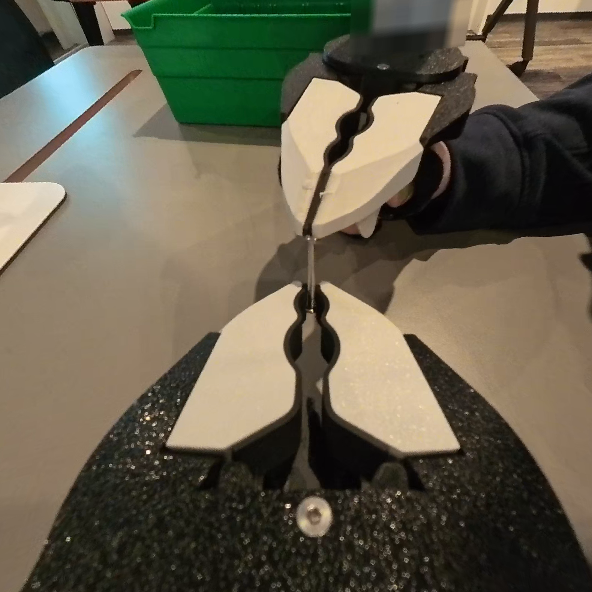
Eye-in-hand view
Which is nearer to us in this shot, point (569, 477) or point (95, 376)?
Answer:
Point (569, 477)
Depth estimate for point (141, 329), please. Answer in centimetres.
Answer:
20.2 centimeters
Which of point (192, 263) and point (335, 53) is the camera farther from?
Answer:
Point (192, 263)
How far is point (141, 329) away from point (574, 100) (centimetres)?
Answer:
34.2 centimeters
